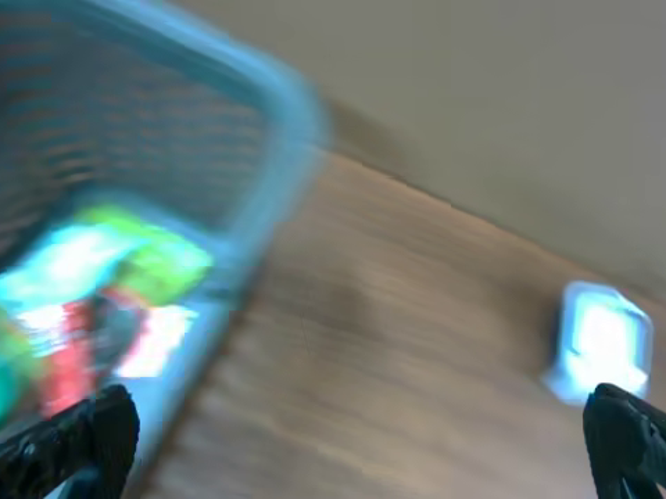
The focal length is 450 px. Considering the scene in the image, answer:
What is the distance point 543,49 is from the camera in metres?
0.408

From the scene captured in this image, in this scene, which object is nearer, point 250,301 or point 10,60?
point 10,60

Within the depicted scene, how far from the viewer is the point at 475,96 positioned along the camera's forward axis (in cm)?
48.4

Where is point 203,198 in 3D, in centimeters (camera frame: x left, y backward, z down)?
(14.2, -50.8, -5.6)

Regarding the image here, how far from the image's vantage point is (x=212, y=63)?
13.72 inches

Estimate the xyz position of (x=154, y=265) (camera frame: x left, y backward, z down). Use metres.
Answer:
(0.192, -0.500, 0.017)

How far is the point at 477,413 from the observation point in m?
0.526

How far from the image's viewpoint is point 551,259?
0.639 m

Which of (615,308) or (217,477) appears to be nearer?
(217,477)

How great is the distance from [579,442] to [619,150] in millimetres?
351

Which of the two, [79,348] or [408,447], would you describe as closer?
[79,348]

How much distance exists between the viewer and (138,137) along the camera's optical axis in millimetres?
453

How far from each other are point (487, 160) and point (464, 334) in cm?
22.4

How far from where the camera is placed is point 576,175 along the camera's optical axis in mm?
514

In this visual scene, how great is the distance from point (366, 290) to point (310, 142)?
29.4cm

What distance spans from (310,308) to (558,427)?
339 mm

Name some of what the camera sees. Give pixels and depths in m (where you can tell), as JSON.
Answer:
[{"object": "green-and-white packet", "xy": [93, 264], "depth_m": 0.480}, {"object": "grey-blue wire basket", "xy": [282, 118]}, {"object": "red-printed packet", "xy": [83, 340], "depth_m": 0.443}]

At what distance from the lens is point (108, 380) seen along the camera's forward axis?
17.54 inches
